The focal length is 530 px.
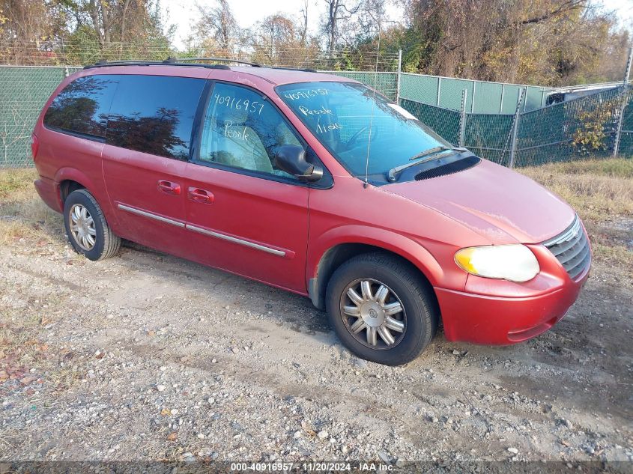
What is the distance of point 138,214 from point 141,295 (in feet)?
2.36

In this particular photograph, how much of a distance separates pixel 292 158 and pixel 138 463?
6.49ft

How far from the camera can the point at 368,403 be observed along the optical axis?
3158mm

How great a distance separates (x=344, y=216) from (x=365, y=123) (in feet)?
3.28

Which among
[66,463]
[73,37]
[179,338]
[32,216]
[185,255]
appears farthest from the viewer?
[73,37]

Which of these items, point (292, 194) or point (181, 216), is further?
point (181, 216)

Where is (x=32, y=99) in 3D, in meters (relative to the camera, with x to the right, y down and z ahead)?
(-6.40, -3.09, 12.00)

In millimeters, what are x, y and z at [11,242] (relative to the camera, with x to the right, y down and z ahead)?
(-3405, 59, 5949)

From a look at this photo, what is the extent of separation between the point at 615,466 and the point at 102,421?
2.69 meters

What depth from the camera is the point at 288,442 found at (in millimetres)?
2799

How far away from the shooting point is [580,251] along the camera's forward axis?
11.9 feet

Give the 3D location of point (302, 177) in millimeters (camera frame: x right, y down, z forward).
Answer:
(-95, -397, 3574)

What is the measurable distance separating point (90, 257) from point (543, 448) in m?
4.54

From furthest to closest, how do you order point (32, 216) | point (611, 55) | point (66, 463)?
point (611, 55) > point (32, 216) > point (66, 463)

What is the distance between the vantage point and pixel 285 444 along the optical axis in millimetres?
2787

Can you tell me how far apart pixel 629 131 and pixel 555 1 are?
17568mm

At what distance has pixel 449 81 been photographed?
1933 cm

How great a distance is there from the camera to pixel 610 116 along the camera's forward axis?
11633mm

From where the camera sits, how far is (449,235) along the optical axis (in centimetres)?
315

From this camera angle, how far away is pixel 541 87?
2400cm

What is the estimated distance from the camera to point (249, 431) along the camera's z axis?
2891 millimetres

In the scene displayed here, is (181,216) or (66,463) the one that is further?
(181,216)

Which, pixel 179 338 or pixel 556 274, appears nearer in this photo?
pixel 556 274
